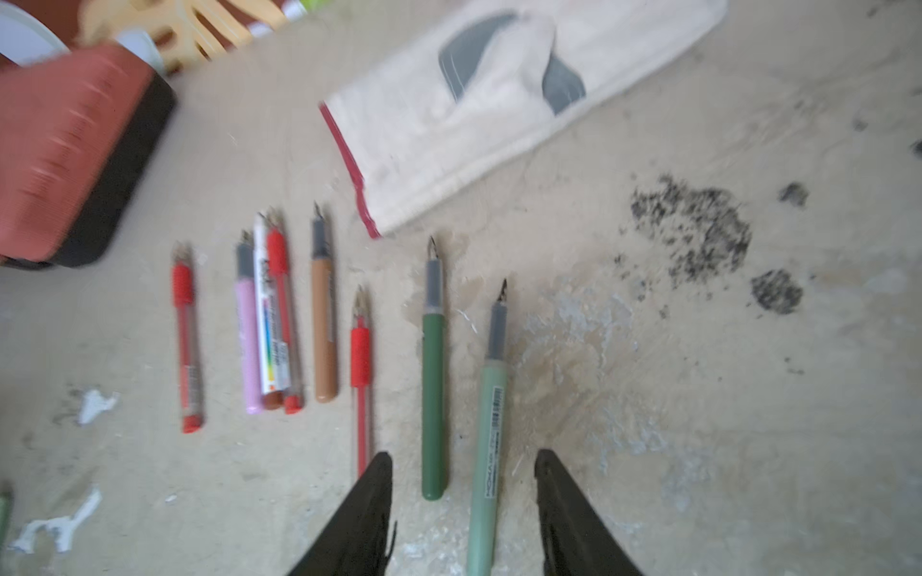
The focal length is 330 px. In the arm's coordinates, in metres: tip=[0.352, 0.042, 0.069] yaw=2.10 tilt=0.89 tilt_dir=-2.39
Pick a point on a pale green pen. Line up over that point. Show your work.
Pale green pen: pixel (481, 534)
Going straight down, the gripper lands at: (491, 456)
Error right in the picture ≈ -0.006 m
Error up in the picture ≈ -0.028 m
Picture right, in the arm's axes = (cos(yaw), sin(yaw)) = (cos(2.10), sin(2.10)) = (-0.505, 0.863)
Picture up, in the arm's axes = (-sin(yaw), cos(yaw)) = (-0.863, -0.505)
Move = error right · picture right + error up · picture up = -0.006 · (-0.505, 0.863) + (-0.028) · (-0.863, -0.505) = (0.027, 0.009) m
Target = tip + move = (0.352, 0.042) + (0.027, 0.009) = (0.379, 0.051) m
Length of the move = √(0.027² + 0.009²) = 0.028 m
Lined up already (within 0.02 m)? 0.028 ≥ 0.02, so no
